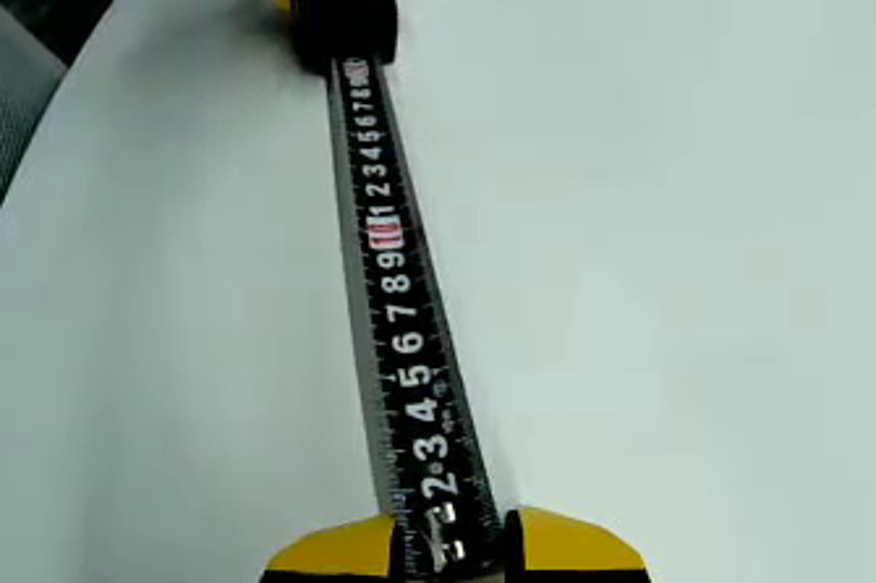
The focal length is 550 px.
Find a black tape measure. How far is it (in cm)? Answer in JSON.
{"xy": [427, 450], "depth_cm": 12.8}
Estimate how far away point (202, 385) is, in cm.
15.4
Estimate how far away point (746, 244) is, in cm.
18.0
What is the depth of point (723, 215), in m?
0.189
